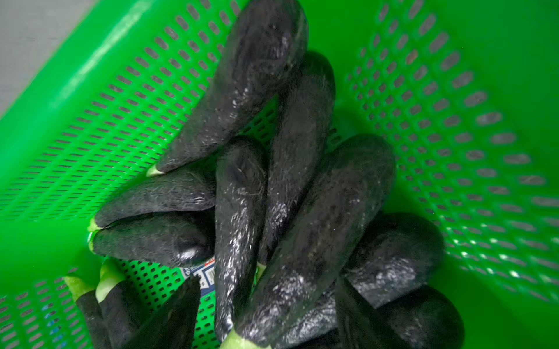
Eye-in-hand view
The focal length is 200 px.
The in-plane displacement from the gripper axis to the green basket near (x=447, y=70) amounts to 69 millimetres right and 88 millimetres up.
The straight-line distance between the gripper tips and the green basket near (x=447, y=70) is 114 millimetres.
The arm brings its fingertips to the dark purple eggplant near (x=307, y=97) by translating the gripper 20 millimetres right, 76 millimetres up and 50 millimetres forward.
